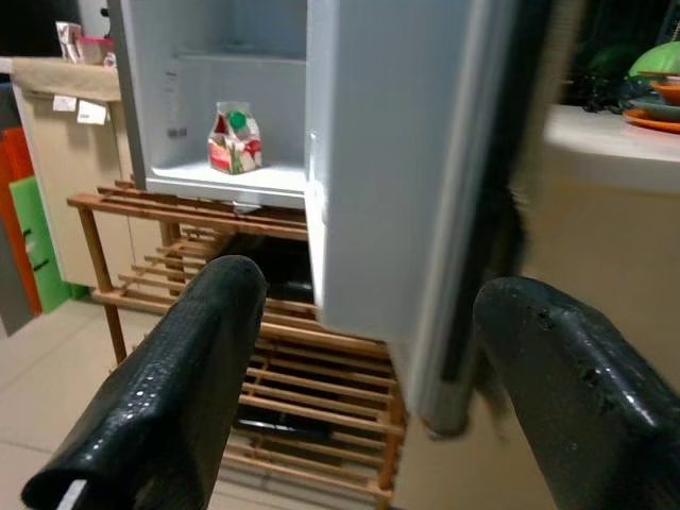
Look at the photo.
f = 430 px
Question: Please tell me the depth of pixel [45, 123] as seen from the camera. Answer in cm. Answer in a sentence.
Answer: The z-distance from the camera to pixel [45, 123] is 121.1 centimeters.

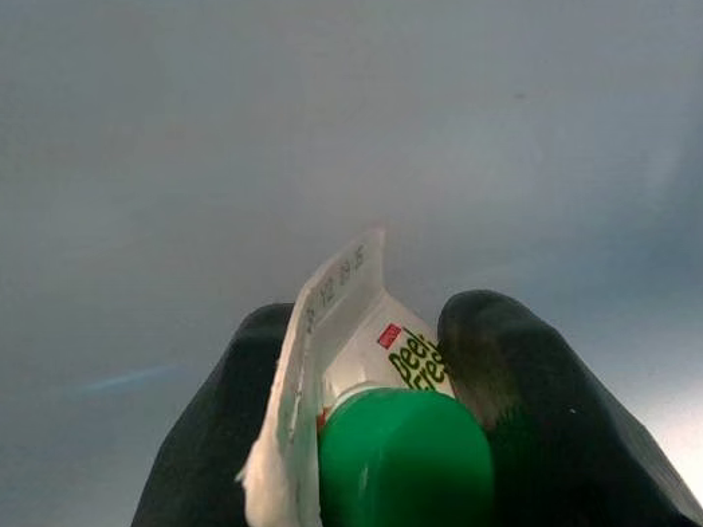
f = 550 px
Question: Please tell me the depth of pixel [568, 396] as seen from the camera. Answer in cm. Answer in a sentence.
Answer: The z-distance from the camera to pixel [568, 396] is 6.5 centimeters.

